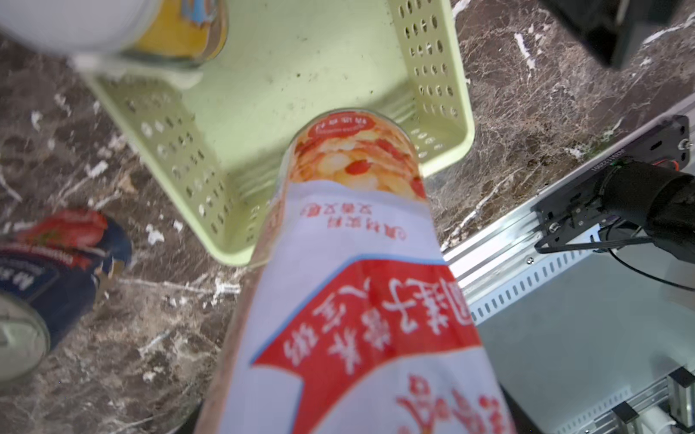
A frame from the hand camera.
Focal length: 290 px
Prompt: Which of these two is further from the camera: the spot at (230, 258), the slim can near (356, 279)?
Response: the spot at (230, 258)

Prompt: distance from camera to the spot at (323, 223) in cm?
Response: 7 cm

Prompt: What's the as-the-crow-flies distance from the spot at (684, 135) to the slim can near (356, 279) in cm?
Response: 50 cm

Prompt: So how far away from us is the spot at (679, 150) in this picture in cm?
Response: 33 cm

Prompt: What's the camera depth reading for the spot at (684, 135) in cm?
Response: 33 cm

